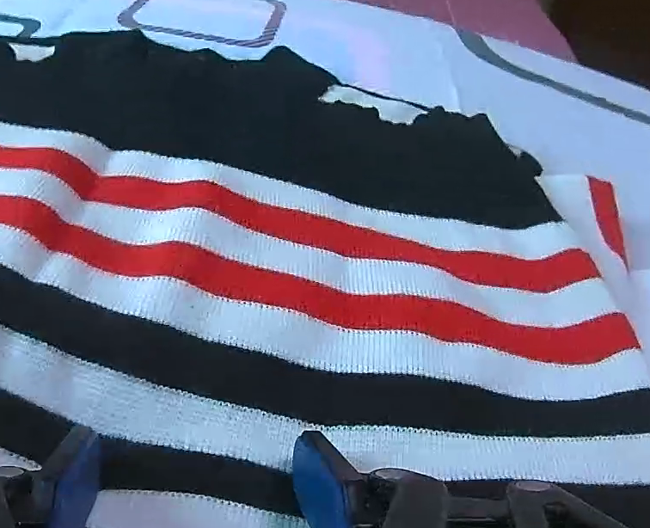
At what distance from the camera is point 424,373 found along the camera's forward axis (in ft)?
0.639

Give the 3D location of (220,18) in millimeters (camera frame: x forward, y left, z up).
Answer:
(423, 68, 172)

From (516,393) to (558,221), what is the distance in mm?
113

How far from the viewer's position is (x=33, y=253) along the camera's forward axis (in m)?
0.194

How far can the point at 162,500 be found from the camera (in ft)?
0.469

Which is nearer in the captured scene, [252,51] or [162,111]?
[162,111]

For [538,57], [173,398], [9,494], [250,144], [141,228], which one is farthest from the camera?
[538,57]

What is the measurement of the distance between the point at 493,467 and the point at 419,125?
202 millimetres

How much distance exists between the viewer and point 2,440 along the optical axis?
0.461 ft

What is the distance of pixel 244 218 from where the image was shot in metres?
0.231

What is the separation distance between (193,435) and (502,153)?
22.8 centimetres

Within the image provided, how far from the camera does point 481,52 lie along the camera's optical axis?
1.596 ft

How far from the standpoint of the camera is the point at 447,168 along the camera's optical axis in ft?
0.979

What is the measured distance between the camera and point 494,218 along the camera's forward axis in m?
0.271

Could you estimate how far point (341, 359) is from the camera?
7.59 inches

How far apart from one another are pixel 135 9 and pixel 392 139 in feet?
0.736

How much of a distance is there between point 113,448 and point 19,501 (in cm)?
6.8

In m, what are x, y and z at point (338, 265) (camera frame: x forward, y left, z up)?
(0.225, -0.005, 0.000)

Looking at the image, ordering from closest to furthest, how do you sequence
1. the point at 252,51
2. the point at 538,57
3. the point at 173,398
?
the point at 173,398, the point at 252,51, the point at 538,57

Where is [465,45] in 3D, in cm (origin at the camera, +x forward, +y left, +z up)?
(48.9, -11.8, 17.4)

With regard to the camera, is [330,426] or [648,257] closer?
[330,426]

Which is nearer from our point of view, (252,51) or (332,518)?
(332,518)

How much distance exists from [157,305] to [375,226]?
9.6 centimetres
